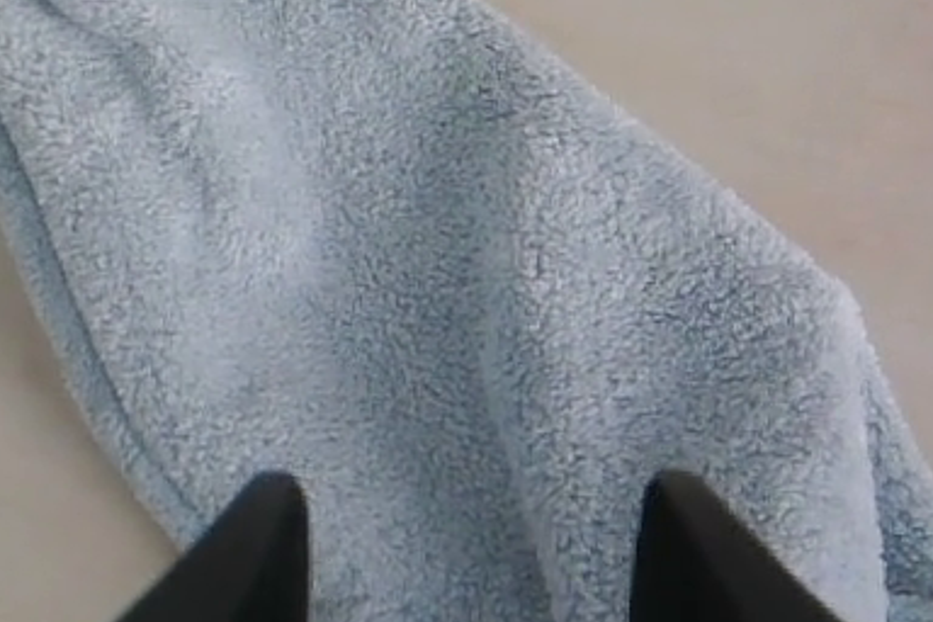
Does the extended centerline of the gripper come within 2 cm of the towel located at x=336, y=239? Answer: no
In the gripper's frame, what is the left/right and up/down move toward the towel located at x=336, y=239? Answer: left: 3.5 cm, then down: 3.6 cm
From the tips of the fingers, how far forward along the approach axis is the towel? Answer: 18.7 cm
